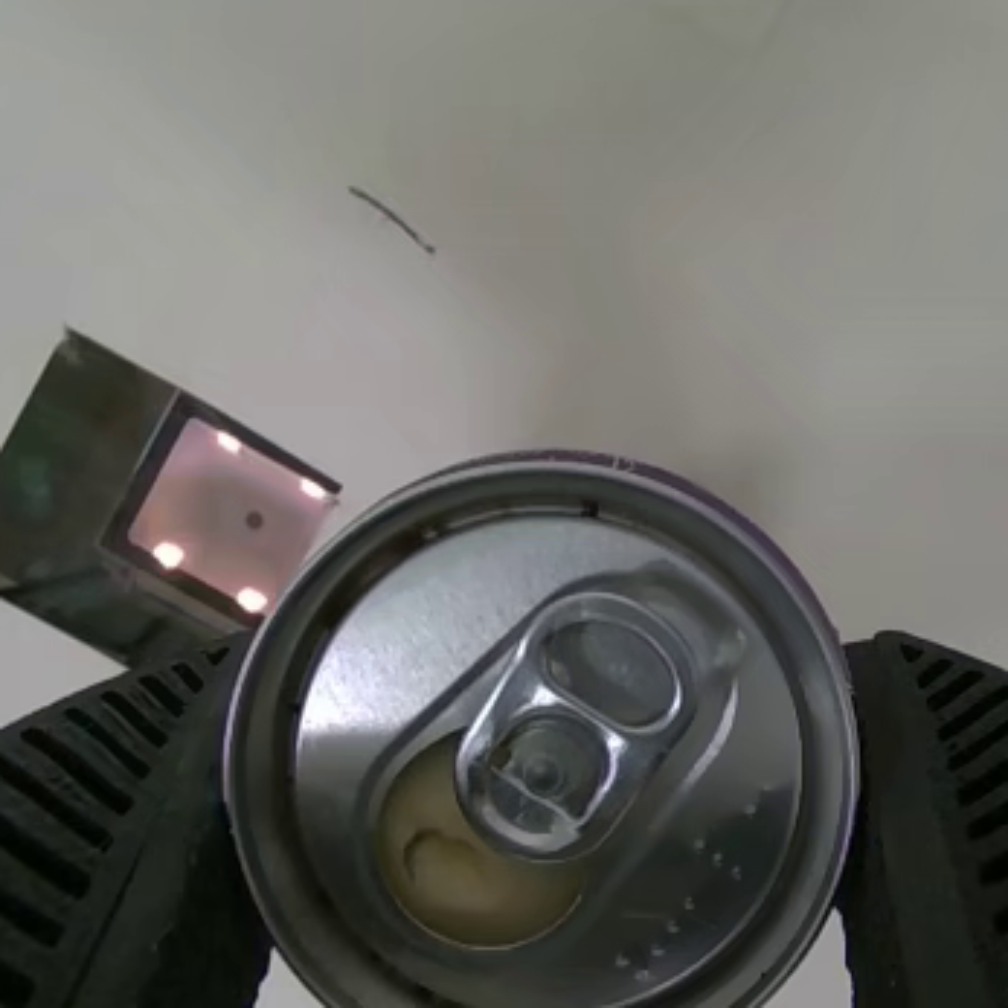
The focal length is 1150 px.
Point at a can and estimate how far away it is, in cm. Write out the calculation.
Pixel: (541, 774)
Endpoints: (225, 771), (858, 771)
Size in pixels = 858 - 225 = 633 px
Physical size: about 5.2 cm
Depth = focal length * physical size / size in pixels = 1150 * 5.2 / 633 = 9.4 cm
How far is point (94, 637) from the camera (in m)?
0.258
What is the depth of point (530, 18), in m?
0.251
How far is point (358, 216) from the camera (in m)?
0.253
